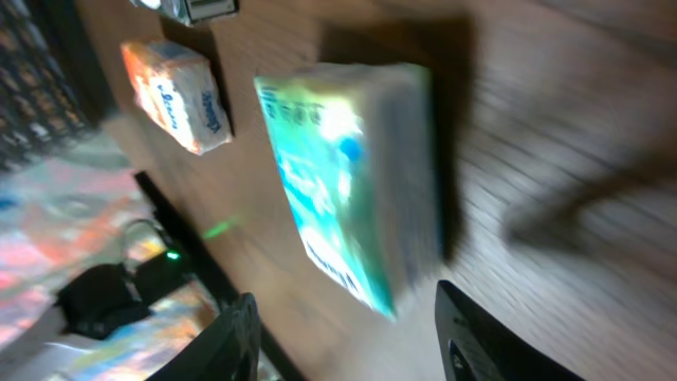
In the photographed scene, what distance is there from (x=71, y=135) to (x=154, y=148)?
137mm

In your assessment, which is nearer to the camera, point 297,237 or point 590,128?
point 590,128

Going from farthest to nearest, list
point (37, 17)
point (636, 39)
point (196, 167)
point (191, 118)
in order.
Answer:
1. point (37, 17)
2. point (196, 167)
3. point (191, 118)
4. point (636, 39)

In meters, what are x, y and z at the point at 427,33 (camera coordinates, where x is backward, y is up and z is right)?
(-0.085, 0.039, 0.023)

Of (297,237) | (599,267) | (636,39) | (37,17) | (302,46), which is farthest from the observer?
(37,17)

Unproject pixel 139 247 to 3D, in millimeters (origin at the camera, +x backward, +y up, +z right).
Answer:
(-1173, -200, -675)

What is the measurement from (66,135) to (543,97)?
0.557 meters

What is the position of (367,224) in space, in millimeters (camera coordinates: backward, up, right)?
(-90, -9, 8)

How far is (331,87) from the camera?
3.16 inches

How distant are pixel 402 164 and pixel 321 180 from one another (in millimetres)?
22

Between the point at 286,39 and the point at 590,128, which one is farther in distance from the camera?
the point at 286,39

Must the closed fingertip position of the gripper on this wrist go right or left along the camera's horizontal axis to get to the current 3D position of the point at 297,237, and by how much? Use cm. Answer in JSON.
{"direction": "left", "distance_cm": 2.3}

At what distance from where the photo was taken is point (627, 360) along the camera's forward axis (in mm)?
85

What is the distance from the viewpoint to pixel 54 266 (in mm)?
1003

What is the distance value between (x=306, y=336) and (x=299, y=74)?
0.850 ft

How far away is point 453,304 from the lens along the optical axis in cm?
7.9

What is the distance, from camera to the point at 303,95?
86 millimetres

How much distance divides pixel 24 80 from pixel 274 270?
1.252 feet

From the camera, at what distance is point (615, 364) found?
3.46 inches

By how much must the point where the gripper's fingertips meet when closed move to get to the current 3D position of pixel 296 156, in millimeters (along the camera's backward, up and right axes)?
(-6, 44, -11)

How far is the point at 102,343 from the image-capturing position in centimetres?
43.7

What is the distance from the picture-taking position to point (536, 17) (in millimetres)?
66

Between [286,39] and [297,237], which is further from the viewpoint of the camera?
[297,237]

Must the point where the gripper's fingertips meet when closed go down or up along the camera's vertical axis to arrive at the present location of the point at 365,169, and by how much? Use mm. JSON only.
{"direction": "up", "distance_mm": 39}

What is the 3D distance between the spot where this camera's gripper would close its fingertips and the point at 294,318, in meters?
0.226

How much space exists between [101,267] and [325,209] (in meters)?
0.483

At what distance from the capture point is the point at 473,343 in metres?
0.069
